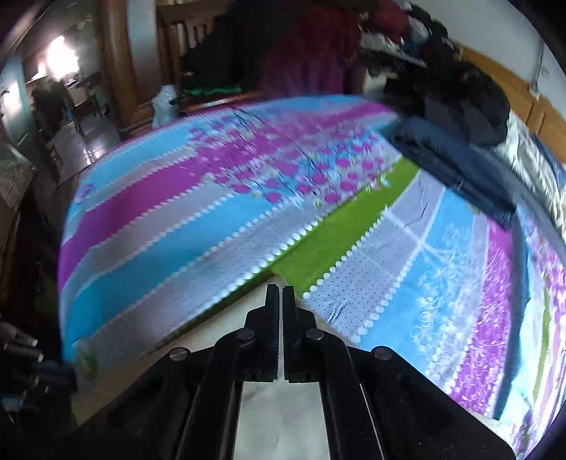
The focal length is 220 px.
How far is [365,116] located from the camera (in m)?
0.444

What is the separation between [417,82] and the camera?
2.321ft

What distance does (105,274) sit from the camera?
16.7 cm

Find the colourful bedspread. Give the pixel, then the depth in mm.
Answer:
(219, 219), 224 mm

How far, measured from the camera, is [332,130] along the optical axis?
0.374 m

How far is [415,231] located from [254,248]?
0.197m

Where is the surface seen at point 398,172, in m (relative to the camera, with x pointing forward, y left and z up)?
(0.311, -0.195, 0.105)

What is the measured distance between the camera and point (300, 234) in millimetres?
220

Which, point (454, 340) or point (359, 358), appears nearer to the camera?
point (359, 358)

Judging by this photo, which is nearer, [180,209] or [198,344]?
[198,344]

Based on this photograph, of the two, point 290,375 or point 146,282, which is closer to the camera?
point 290,375

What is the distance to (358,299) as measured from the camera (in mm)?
181

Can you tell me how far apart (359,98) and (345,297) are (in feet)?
2.252

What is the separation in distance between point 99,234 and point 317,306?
0.839 ft

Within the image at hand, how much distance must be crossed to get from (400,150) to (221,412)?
45.1 centimetres

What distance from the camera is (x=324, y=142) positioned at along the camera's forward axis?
1.107 feet

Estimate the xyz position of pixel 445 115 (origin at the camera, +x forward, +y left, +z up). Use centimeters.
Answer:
(45.6, -52.1, 37.9)

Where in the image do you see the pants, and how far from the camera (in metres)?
(451,165), 0.320 metres

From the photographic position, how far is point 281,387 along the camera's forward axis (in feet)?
0.423

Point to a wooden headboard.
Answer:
(524, 103)
